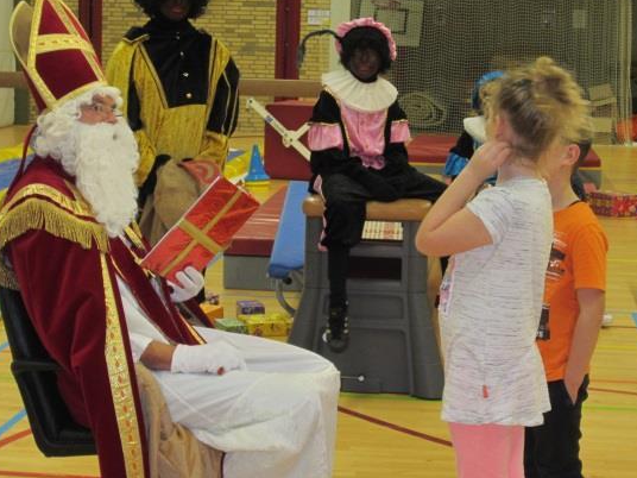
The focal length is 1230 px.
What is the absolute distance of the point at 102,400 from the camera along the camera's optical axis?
313 centimetres

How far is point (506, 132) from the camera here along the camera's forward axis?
289cm

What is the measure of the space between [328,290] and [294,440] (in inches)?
89.5

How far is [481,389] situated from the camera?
2902mm

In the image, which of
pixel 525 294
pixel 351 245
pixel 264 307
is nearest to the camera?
pixel 525 294

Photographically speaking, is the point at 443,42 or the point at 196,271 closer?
the point at 196,271

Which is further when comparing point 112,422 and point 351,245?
point 351,245

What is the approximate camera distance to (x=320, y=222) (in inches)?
213

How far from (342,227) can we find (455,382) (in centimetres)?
230

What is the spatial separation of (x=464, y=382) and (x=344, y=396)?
8.41 feet

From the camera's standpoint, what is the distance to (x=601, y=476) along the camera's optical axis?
4478mm

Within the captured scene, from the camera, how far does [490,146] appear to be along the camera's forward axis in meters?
2.89

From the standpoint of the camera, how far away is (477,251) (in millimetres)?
2904

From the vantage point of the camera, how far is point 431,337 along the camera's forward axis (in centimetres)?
537

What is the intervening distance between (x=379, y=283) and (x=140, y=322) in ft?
7.01

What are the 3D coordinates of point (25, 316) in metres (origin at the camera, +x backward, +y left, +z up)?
(-3.29, 0.78, -0.21)

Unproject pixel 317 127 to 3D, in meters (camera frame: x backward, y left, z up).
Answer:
(-5.36, 0.00, 0.48)

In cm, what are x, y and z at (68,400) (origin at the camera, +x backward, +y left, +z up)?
(-339, 68, -44)

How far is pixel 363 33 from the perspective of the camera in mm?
5384

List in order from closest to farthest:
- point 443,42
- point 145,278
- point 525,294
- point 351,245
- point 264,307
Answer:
point 525,294 → point 145,278 → point 351,245 → point 264,307 → point 443,42

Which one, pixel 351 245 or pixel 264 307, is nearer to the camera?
pixel 351 245

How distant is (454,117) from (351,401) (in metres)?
12.8

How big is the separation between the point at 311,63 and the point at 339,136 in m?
12.9
